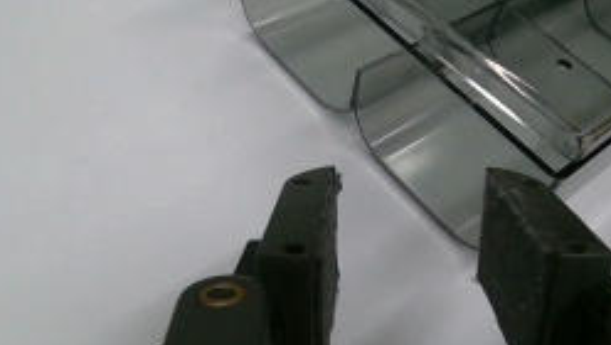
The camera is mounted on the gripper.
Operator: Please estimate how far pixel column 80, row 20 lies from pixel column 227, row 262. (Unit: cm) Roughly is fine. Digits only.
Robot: 11
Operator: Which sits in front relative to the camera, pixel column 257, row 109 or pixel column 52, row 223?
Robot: pixel column 52, row 223
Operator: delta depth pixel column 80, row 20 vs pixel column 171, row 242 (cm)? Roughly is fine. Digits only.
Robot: 5
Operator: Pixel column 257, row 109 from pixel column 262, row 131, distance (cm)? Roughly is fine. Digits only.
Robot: 1
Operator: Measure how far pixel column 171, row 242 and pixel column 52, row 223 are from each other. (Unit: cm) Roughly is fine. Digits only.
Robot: 3
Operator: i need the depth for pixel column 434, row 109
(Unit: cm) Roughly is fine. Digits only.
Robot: 13
